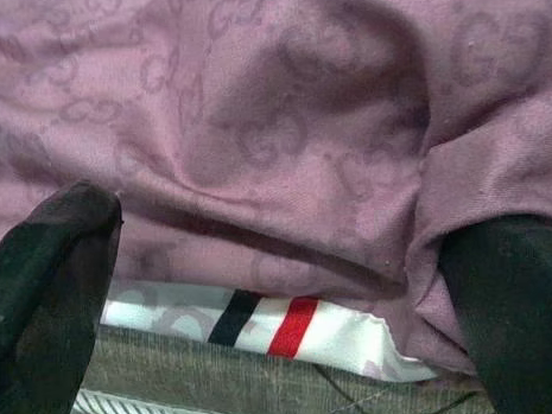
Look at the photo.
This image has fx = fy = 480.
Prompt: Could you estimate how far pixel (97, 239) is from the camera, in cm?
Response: about 8.0 cm

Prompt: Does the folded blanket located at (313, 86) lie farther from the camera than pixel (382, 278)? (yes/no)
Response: no

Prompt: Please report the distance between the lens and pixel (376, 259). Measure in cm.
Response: about 10.8 cm

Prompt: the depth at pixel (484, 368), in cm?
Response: about 8.3 cm

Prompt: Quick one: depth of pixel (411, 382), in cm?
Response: about 13.8 cm

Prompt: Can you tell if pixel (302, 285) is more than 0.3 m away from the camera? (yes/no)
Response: no

